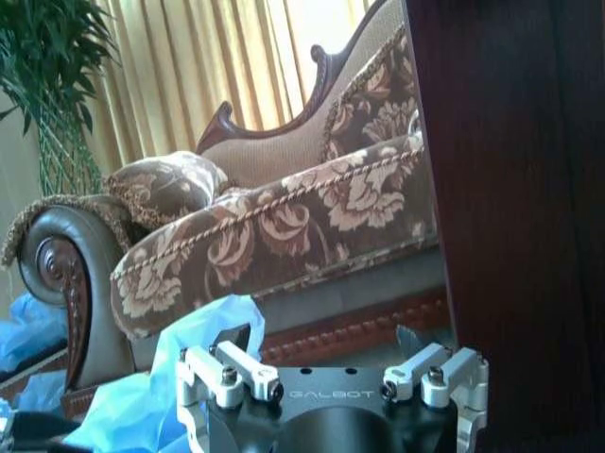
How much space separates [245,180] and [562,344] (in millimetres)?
1441

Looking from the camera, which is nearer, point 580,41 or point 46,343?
point 580,41

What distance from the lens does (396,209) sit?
0.743 m

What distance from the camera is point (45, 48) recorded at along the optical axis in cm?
176.0

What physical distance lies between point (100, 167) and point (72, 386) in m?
1.992

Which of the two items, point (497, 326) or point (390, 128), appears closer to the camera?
point (497, 326)

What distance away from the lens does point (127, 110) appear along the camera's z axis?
97.88 inches

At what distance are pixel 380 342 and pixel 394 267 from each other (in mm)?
161

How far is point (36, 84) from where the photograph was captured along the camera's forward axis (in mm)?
1759

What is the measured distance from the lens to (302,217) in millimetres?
780

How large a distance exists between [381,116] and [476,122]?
2.996 feet

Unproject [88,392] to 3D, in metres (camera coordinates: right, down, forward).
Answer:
(-0.688, 0.381, 0.965)

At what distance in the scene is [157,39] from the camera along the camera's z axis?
2400mm

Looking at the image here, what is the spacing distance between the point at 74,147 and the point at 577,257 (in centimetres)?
243.1

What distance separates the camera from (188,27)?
235.3cm

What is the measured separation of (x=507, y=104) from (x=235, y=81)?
7.194 feet

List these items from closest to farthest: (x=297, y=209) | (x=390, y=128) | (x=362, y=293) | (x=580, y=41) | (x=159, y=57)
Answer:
(x=580, y=41)
(x=297, y=209)
(x=362, y=293)
(x=390, y=128)
(x=159, y=57)

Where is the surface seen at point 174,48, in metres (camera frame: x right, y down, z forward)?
(-1.023, -1.076, 2.384)

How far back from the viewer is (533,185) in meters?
0.442

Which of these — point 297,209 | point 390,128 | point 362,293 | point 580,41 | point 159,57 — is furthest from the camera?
point 159,57

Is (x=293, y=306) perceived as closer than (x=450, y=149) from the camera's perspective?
No

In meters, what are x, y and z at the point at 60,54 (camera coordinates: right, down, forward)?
(-1.427, -0.779, 1.778)

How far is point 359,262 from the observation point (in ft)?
2.504
